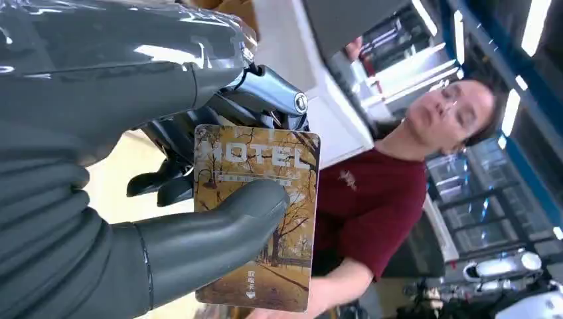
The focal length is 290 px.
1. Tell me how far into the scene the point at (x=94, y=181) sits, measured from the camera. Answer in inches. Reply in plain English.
It's 11.2 inches away.
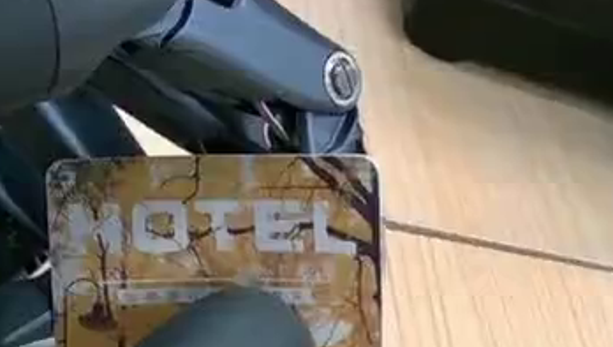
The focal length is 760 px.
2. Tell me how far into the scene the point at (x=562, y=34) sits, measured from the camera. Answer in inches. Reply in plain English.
It's 12.9 inches away.
